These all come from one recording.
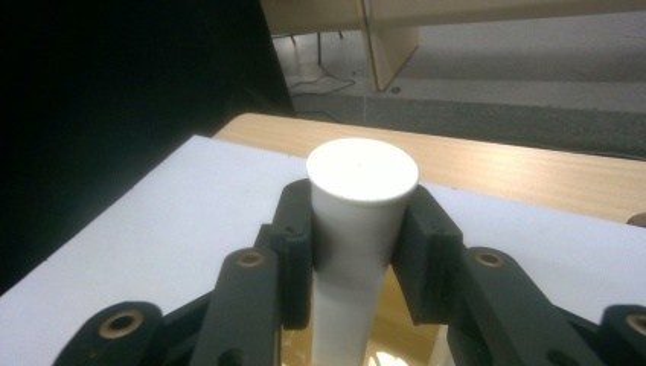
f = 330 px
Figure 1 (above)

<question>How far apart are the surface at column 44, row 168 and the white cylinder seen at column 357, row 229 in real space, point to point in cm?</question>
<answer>About 102.3 centimetres, straight-line.</answer>
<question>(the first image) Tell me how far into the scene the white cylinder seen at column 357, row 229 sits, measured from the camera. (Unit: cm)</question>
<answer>Somewhere near 8.1 centimetres.</answer>
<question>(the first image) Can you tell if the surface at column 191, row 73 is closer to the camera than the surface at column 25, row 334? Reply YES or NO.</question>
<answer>NO</answer>
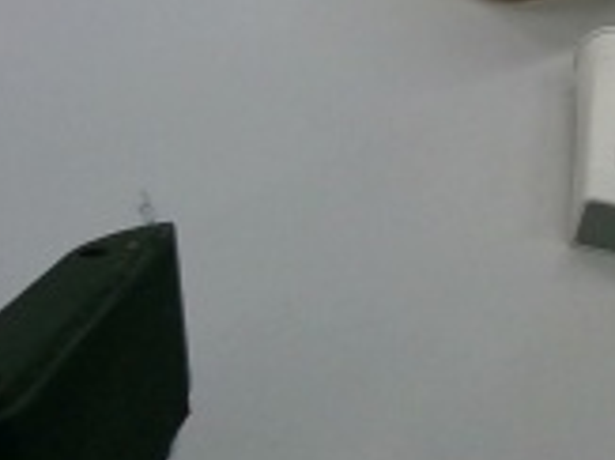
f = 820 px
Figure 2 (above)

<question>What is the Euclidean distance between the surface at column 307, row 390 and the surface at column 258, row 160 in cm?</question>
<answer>I'd say 8.4 centimetres.</answer>
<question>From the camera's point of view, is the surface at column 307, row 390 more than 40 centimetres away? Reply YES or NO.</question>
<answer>NO</answer>
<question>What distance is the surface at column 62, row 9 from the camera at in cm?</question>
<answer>That's 30.9 centimetres.</answer>
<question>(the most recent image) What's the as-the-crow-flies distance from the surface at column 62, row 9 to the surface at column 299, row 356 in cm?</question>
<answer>roughly 17.8 centimetres</answer>
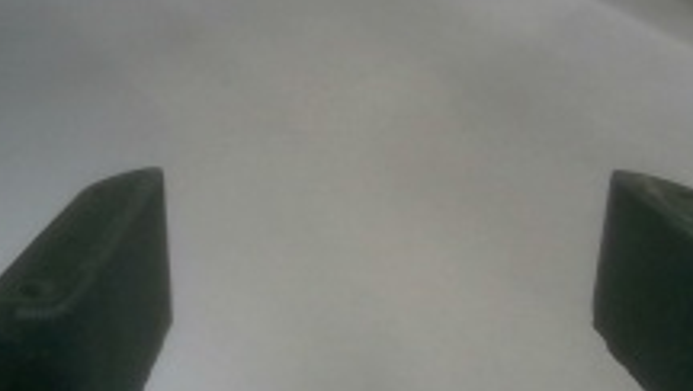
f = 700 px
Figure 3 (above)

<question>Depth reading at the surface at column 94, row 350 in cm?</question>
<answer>Depth: 7.3 centimetres.</answer>
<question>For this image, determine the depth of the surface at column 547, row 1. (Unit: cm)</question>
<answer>I'd say 27.6 centimetres.</answer>
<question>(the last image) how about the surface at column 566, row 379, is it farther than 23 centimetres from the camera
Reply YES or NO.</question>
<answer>NO</answer>
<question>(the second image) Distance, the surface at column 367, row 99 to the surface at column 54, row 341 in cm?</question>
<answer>It comes to 21.3 centimetres.</answer>
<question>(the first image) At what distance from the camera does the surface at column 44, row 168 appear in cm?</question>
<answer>Maybe 82.2 centimetres.</answer>
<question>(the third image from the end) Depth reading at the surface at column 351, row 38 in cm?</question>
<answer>Around 244.9 centimetres.</answer>
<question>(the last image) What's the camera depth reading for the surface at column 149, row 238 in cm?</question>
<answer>About 9.2 centimetres.</answer>
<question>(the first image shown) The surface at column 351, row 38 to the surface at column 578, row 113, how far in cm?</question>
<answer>My estimate is 159.8 centimetres.</answer>
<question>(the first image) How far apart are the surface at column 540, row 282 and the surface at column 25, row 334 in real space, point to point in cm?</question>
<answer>It's about 44.5 centimetres.</answer>
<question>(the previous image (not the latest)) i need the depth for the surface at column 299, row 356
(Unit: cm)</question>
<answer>It's about 19.7 centimetres away.</answer>
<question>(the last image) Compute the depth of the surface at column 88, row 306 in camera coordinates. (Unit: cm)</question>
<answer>Roughly 7.1 centimetres from the viewpoint.</answer>
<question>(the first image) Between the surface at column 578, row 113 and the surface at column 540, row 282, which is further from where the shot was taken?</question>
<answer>I think the surface at column 578, row 113.</answer>
